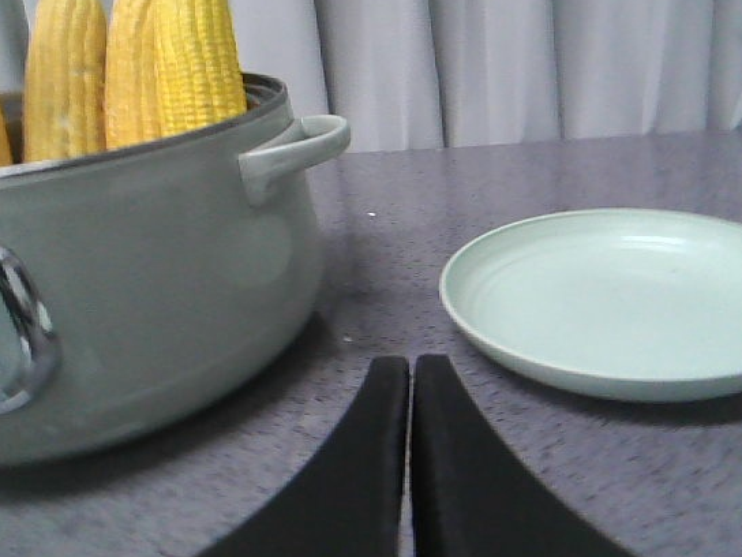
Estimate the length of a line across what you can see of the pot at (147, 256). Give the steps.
Physical size: about 11.8 cm
Endpoints: (110, 152), (202, 405)
Size in pixels = sqrt((202 - 110)^2 + (405 - 152)^2) = 269 px
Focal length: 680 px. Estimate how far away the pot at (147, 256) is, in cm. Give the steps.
Distance = focal length * physical size / size in pixels = 680 * 11.8 / 269 = 29.8 cm
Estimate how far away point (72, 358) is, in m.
0.267
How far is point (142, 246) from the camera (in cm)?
27.1
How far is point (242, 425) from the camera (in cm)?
32.3
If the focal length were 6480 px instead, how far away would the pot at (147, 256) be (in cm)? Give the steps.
Distance = focal length * physical size / size in pixels = 6480 * 11.8 / 269 = 284.3 cm
